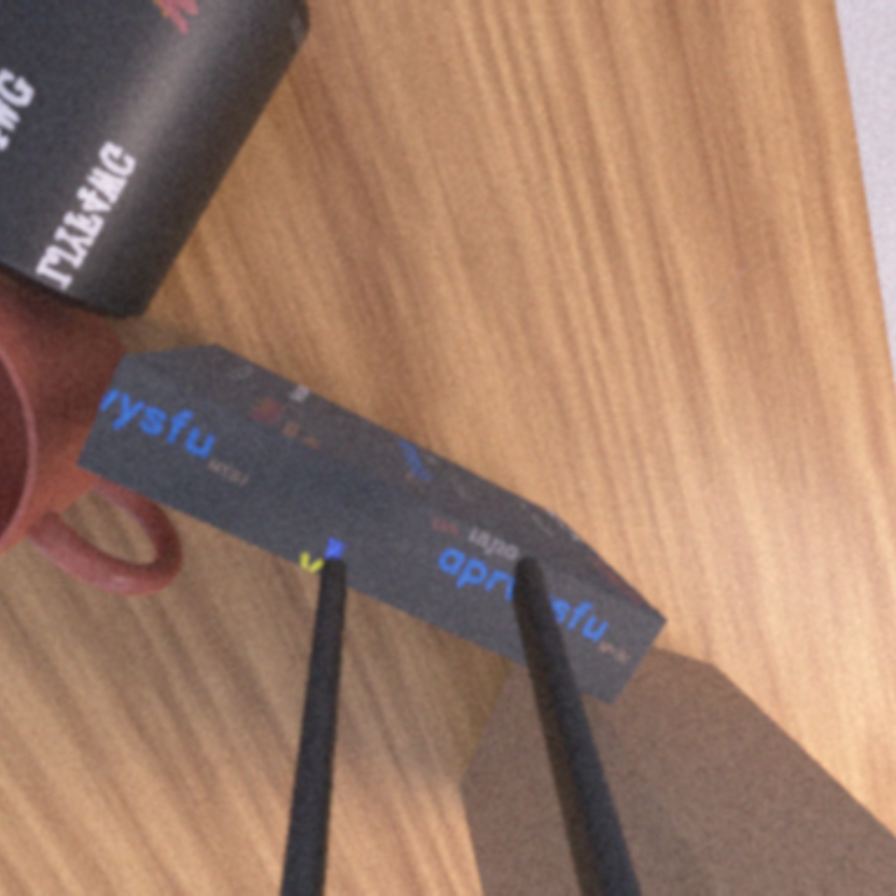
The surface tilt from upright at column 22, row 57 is 90 degrees.
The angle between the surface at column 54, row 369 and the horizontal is 89 degrees.
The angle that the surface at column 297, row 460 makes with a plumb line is 89 degrees.
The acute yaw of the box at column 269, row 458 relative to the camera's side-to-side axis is 29 degrees.
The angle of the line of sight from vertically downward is 15 degrees.
